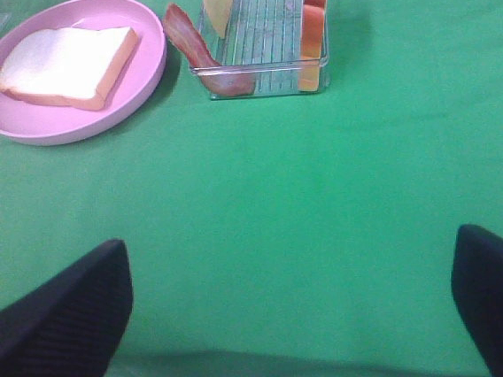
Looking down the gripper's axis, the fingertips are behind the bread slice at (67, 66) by 34.9 centimeters.
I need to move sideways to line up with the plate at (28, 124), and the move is 24.6 centimeters left.
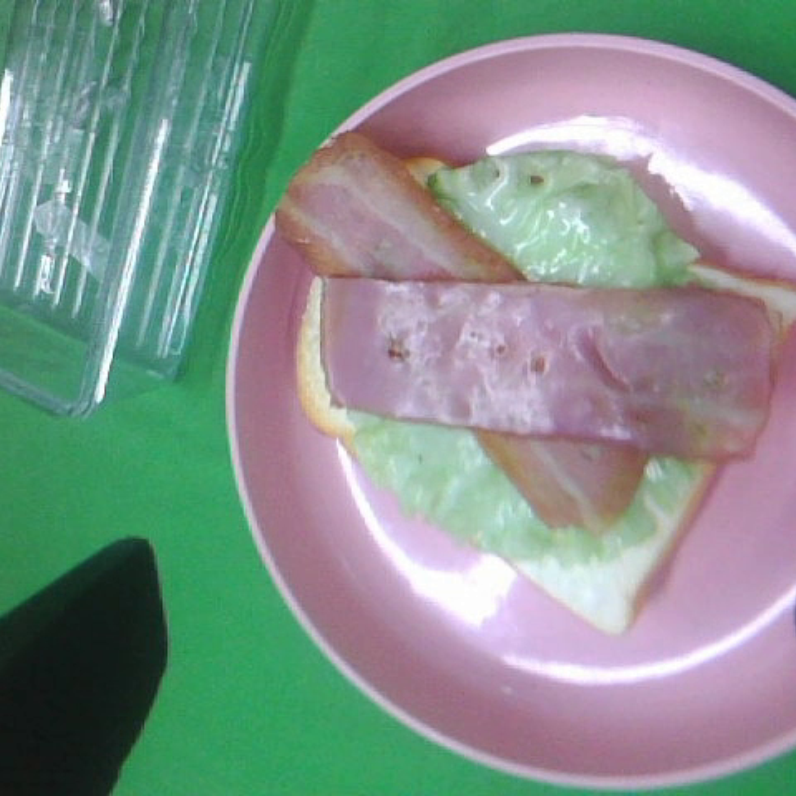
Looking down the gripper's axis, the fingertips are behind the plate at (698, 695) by 8.6 centimeters.
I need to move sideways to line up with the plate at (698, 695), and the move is 6.9 centimeters right.
